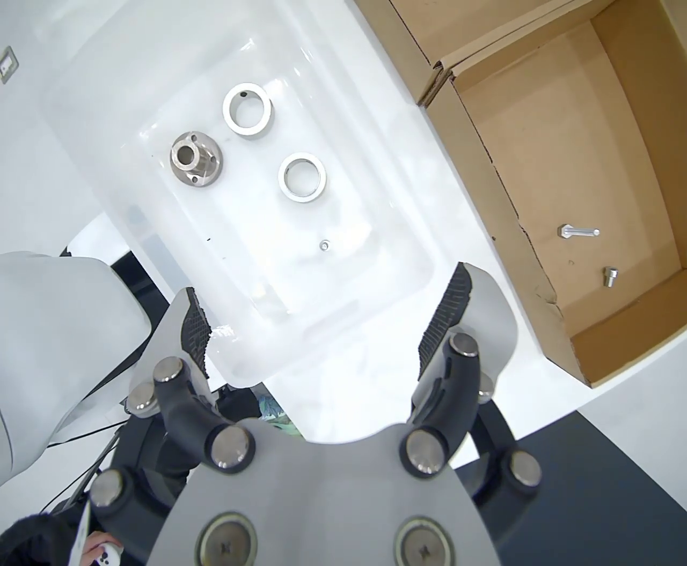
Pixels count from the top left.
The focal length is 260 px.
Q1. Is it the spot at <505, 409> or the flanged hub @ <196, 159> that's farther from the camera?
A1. spot at <505, 409>

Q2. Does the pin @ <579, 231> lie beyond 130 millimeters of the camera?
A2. Yes

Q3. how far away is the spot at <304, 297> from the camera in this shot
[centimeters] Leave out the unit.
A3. 30.2

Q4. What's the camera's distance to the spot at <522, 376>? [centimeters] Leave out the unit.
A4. 30.1

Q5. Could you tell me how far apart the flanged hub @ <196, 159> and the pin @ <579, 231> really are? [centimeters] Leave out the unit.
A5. 40.7

